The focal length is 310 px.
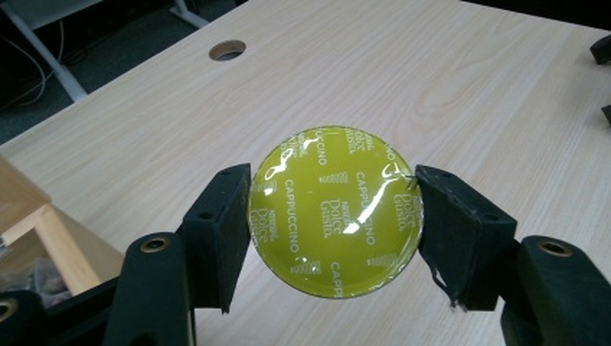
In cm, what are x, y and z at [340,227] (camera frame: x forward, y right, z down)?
(8.6, 1.0, 1.5)

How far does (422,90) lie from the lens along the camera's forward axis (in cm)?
31.7

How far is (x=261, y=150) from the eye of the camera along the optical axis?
11.48 inches

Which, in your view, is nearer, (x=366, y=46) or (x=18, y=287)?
(x=18, y=287)

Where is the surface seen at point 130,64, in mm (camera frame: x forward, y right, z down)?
(1709, -964, -600)

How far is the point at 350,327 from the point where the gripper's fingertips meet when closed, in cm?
11.9

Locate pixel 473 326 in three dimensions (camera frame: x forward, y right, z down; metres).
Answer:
(0.184, 0.100, 0.091)

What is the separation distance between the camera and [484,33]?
1.196 ft

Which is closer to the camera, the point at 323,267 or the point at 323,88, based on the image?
the point at 323,267

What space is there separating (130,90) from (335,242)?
389 mm

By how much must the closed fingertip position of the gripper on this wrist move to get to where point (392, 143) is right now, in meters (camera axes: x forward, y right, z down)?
(0.165, 0.068, -0.034)

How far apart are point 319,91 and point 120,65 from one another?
1799 millimetres

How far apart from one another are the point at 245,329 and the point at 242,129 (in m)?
0.185

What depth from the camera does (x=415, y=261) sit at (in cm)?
21.2

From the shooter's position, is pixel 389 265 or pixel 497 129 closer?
pixel 389 265

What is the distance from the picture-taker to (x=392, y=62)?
0.351m

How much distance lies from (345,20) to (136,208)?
343mm

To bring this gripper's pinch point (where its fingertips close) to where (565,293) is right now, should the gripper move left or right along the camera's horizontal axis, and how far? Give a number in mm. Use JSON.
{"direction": "right", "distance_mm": 34}

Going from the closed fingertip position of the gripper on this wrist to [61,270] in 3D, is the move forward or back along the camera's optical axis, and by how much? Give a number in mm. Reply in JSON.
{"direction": "forward", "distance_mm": 42}

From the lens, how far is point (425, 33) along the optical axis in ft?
1.237

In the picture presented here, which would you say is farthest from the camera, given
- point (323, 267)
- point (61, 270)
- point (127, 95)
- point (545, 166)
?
point (127, 95)

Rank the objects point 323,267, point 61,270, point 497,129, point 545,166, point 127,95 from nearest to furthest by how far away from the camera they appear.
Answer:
1. point 323,267
2. point 61,270
3. point 545,166
4. point 497,129
5. point 127,95

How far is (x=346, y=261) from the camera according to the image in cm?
8.4

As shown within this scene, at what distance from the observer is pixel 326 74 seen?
35.2 centimetres

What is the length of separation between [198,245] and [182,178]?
23.1 cm

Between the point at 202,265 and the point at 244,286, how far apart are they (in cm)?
15.7

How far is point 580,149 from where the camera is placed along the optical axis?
0.252 metres
